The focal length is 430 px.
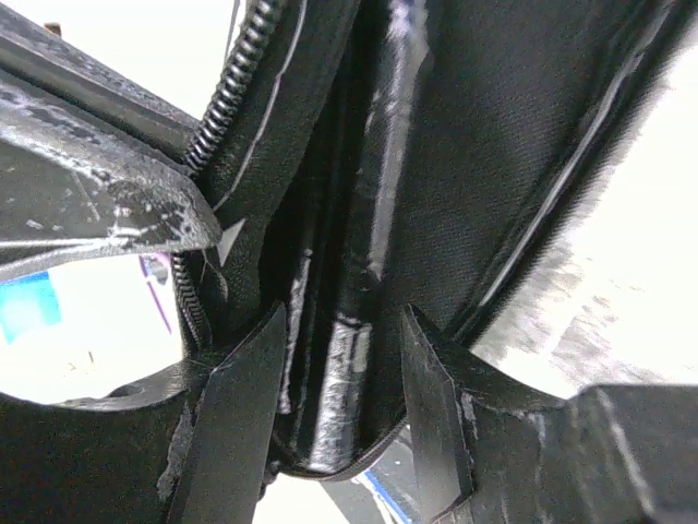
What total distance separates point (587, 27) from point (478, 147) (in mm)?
44

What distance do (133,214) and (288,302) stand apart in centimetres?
8.1

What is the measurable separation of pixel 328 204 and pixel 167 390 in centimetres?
7.5

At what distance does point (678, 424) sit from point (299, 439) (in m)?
0.144

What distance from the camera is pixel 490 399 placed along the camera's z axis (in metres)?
0.069

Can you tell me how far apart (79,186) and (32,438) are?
3.7 centimetres

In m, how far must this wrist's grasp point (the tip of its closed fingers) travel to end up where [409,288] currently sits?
0.026

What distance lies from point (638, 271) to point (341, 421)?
11.1 centimetres

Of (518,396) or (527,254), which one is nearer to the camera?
(518,396)

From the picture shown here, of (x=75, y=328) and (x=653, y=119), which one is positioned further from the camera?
(x=75, y=328)

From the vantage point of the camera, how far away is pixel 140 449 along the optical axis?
0.173 feet

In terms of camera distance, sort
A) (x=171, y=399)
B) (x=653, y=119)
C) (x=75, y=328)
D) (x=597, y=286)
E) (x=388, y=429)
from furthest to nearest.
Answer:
(x=75, y=328)
(x=388, y=429)
(x=597, y=286)
(x=653, y=119)
(x=171, y=399)

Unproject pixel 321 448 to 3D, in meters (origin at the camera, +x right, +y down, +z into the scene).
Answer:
(-0.013, 0.069, 0.158)

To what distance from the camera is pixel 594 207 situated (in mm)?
134

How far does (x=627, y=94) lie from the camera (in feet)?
0.395

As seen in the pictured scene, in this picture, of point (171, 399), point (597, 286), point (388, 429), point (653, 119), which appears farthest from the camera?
point (388, 429)

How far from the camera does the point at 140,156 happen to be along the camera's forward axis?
6.1cm

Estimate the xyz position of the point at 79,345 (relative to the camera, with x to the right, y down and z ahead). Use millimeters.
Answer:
(-479, 147, 731)

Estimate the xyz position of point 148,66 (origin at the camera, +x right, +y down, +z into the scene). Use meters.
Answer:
(-0.167, -0.156, 0.341)

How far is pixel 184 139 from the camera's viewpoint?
65mm

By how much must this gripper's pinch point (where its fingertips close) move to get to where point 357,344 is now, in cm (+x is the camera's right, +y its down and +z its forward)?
(0.5, 1.1, 0.2)

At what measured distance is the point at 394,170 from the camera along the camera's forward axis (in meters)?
0.134

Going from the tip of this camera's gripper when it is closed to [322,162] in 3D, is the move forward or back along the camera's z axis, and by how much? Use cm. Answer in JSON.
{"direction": "back", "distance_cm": 2.3}

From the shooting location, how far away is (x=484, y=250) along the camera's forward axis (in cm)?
15.5

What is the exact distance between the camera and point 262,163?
63 millimetres

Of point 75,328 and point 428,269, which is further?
point 75,328

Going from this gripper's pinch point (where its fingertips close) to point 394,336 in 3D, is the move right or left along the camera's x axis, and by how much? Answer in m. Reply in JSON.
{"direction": "right", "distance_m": 0.019}
